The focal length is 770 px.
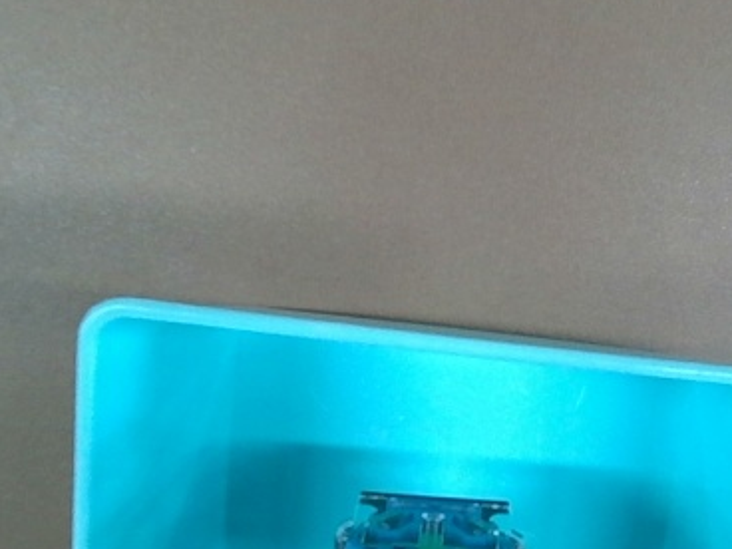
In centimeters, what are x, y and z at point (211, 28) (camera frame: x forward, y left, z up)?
(21.8, 3.9, 6.4)

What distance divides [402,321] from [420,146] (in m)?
0.048

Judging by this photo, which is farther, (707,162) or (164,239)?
(164,239)

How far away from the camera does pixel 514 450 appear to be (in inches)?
8.56

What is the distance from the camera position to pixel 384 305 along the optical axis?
21.7cm

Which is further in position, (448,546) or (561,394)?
(561,394)

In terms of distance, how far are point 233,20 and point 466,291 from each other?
0.307ft

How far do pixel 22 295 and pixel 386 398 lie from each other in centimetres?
10.5

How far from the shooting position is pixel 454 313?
0.705 ft

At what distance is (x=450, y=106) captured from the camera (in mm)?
211

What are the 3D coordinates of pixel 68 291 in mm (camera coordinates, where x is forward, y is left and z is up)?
(228, 81, -5)

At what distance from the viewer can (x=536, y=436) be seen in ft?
0.710

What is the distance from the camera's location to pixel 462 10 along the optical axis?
209mm

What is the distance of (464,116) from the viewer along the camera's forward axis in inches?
8.30

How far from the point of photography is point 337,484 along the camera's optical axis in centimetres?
22.5

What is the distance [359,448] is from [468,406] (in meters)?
0.034

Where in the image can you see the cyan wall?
(436, 357)
